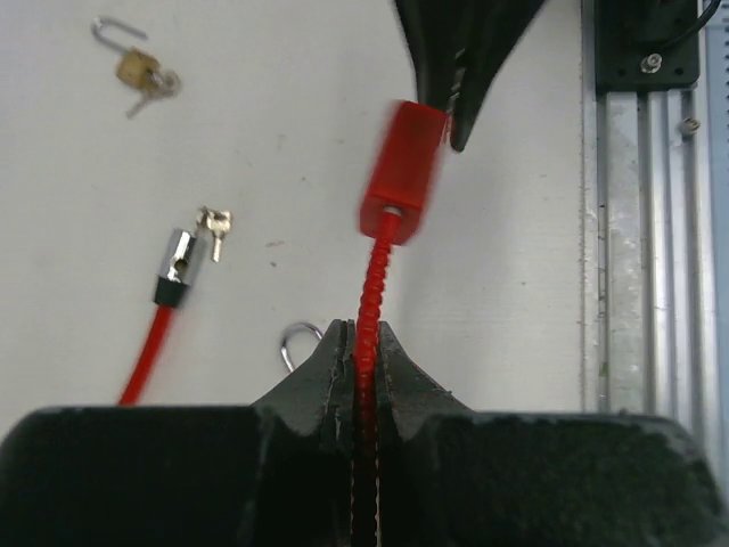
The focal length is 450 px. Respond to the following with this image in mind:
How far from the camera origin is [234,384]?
34.5 cm

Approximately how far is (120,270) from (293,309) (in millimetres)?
154

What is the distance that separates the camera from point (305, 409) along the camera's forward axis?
77 mm

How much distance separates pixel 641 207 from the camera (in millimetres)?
330

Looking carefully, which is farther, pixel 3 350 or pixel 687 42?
pixel 3 350

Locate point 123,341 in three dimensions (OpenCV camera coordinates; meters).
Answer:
(-0.197, 0.052, 0.362)

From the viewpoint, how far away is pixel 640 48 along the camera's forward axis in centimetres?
33.4

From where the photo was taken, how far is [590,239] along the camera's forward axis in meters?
0.33

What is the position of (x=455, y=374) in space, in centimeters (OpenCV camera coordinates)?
(6.5, 7.0, 32.5)

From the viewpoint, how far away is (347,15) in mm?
376

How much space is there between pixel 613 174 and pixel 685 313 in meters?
0.11

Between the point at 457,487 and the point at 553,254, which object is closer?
the point at 457,487

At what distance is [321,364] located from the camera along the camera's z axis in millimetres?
103

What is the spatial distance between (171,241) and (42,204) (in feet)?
0.48

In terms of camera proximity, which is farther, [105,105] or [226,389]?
[105,105]

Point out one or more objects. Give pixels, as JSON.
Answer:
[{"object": "ribbed red cable", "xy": [376, 268]}]

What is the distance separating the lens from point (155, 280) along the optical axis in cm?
36.6

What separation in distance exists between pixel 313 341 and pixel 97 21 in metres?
0.36
